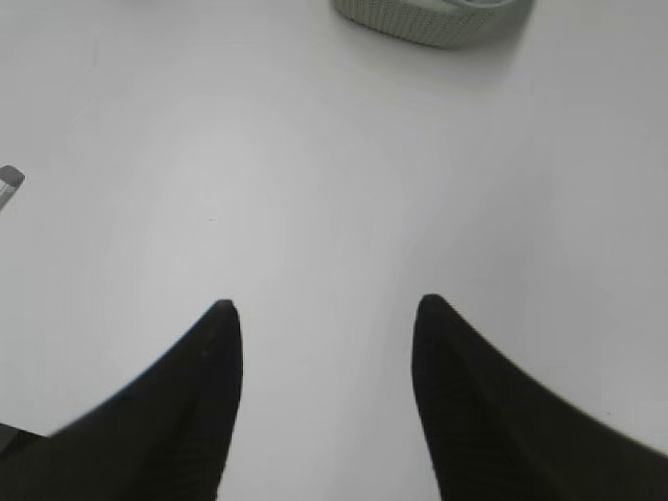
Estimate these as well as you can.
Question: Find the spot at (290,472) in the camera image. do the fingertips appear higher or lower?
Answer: higher

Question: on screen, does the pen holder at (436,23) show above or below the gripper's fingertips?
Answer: above

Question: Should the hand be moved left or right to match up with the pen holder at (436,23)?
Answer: right

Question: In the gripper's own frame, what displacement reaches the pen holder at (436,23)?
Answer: right by 7.7 cm, up by 5.7 cm, forward by 27.4 cm

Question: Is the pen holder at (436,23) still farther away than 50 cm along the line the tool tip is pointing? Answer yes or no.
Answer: no

